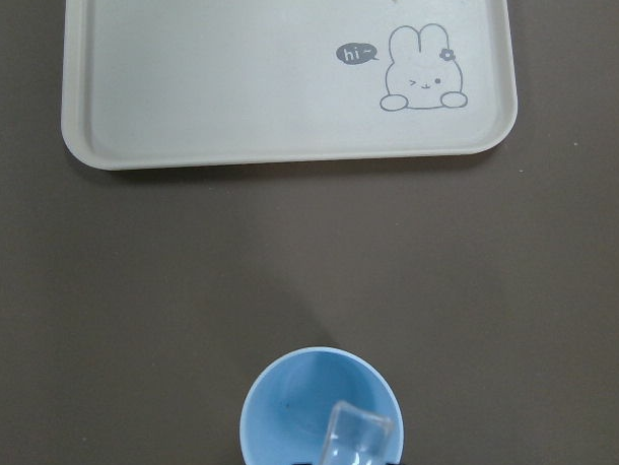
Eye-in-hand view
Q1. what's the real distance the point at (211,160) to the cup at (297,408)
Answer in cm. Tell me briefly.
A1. It's about 16.9 cm.

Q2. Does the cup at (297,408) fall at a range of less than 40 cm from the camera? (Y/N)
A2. Y.

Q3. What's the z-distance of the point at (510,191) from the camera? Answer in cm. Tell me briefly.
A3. About 31.7 cm from the camera.

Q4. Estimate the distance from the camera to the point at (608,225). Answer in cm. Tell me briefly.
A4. That's 31.2 cm.

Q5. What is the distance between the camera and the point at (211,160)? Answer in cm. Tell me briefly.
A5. The point at (211,160) sits about 31.7 cm away.

